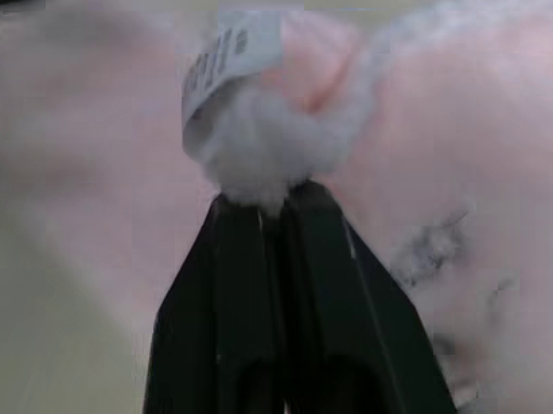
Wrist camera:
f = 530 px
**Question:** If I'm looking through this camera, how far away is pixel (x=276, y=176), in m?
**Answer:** 0.080 m

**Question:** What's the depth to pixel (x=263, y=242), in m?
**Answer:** 0.072 m

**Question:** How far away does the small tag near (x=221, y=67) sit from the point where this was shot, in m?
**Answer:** 0.085 m

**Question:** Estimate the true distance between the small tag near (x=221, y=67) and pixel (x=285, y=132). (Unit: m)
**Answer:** 0.016 m

